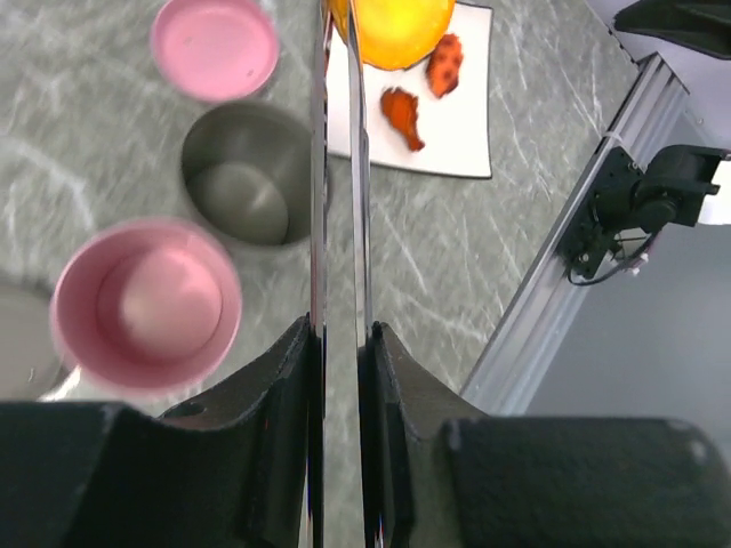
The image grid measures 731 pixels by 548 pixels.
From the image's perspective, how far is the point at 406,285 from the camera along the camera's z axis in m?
0.51

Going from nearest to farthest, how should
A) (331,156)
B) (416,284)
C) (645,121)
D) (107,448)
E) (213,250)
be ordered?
1. (107,448)
2. (213,250)
3. (331,156)
4. (416,284)
5. (645,121)

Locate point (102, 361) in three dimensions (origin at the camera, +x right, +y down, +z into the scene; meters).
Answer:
(-0.166, 0.054, 0.281)

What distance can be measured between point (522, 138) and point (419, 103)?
0.529ft

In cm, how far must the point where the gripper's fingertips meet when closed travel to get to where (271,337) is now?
31.1

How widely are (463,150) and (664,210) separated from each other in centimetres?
23.7

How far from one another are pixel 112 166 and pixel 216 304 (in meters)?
0.15

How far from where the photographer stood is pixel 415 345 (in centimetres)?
50.6

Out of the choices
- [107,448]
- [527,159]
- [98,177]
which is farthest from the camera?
[527,159]

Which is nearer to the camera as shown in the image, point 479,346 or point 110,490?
point 110,490

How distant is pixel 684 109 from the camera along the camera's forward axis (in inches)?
28.02

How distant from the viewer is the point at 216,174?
1.408ft

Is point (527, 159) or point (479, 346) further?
point (527, 159)

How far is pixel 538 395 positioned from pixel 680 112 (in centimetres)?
52.1

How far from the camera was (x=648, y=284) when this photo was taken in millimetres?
655

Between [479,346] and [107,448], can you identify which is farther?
[479,346]

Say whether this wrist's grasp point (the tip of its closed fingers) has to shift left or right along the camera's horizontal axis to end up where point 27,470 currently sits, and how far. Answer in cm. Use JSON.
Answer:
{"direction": "left", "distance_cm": 1.8}

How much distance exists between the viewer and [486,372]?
53.9 cm

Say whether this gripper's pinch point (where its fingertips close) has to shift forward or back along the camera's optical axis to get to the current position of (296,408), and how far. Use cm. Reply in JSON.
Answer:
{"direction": "back", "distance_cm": 4.4}

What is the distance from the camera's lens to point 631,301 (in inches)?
25.18

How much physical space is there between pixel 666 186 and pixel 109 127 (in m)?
0.57

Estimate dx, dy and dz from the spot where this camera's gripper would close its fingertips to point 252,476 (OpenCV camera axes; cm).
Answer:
(-1.1, 1.3, -8.1)

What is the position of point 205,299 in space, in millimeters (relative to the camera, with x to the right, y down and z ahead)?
(-150, 22, 422)

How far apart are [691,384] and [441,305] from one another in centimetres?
46.0

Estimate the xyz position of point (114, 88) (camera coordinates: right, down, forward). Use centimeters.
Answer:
(-22.7, -17.1, 40.2)

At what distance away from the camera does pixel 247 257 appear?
440 mm

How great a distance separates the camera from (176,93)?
1.387 feet
